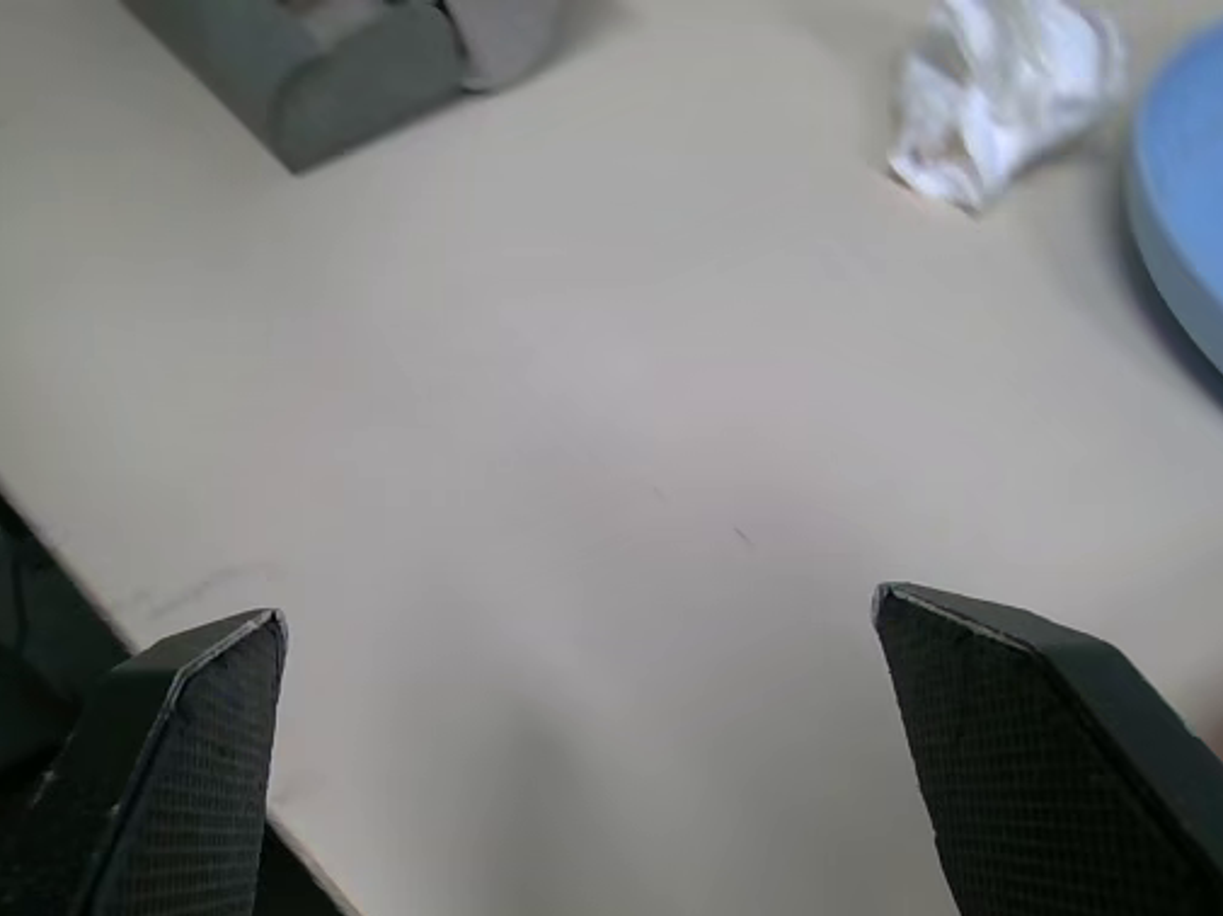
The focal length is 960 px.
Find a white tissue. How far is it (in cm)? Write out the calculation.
Location: (1008, 78)
Opposite edges: (899, 89), (1100, 116)
Span in the image = sqrt((1100 - 899)^2 + (116 - 89)^2) = 203 px
Physical span ≈ 5.0 cm
Depth = focal length * physical span / span in the image = 960 * 5.0 / 203 = 23.6 cm
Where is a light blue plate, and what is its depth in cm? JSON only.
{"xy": [1202, 158], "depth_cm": 25.2}
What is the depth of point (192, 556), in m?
0.192
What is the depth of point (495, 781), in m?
0.168
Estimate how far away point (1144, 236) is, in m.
0.225
